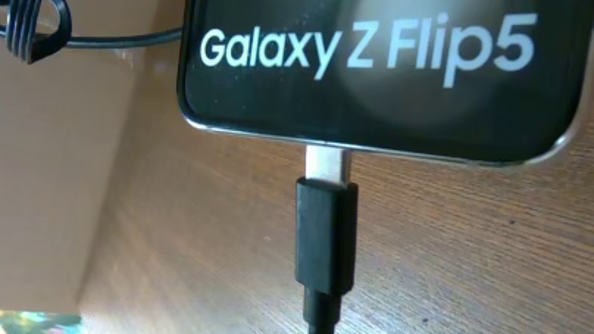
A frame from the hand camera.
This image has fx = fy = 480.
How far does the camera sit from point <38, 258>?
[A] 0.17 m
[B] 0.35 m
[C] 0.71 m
[C] 0.71 m
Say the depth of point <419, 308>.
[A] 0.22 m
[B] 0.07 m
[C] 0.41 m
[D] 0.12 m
[A] 0.22 m
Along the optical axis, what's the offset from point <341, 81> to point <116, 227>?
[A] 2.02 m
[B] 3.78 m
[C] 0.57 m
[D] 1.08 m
[C] 0.57 m
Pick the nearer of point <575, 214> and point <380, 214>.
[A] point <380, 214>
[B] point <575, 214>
[B] point <575, 214>
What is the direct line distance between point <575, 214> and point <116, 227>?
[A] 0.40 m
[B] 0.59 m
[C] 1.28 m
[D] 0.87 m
[B] 0.59 m
